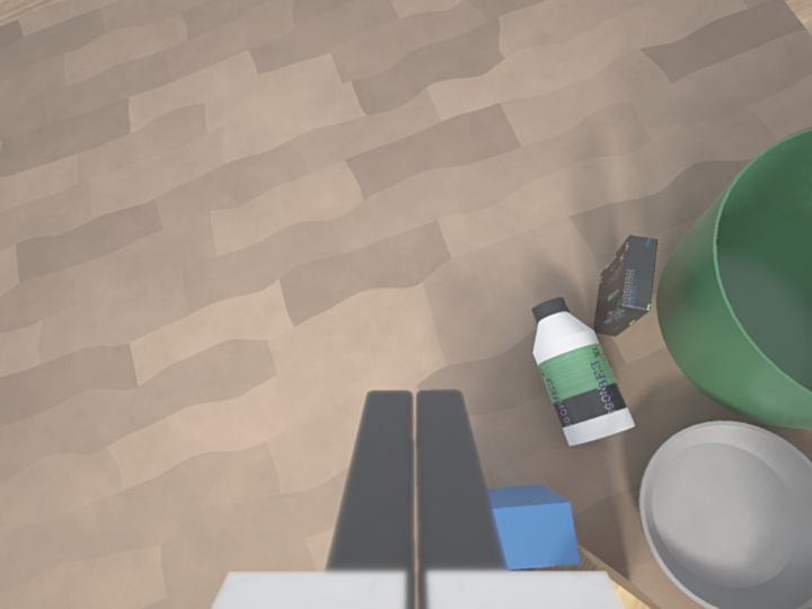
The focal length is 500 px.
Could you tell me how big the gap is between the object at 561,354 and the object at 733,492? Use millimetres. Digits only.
24
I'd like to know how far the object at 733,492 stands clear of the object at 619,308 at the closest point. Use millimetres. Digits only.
90
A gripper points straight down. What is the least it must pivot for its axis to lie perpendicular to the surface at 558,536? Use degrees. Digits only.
0
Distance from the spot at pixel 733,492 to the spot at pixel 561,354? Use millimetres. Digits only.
177
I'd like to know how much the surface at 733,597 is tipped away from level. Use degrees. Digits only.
49
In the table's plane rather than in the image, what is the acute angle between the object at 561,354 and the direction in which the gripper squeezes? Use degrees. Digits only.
73
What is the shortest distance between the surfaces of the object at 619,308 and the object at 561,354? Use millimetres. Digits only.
8
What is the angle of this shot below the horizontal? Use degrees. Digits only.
73
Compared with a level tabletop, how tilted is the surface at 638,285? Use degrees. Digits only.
0
